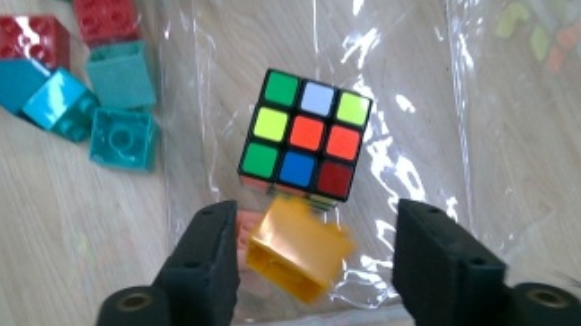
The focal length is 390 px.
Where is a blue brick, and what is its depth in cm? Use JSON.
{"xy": [60, 108], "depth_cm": 20.8}
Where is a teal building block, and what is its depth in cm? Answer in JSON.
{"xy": [124, 129], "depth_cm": 22.1}
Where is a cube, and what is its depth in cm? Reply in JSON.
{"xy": [300, 158], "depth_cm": 19.3}
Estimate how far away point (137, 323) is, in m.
0.06
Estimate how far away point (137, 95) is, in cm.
22.6
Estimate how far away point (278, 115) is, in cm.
19.4
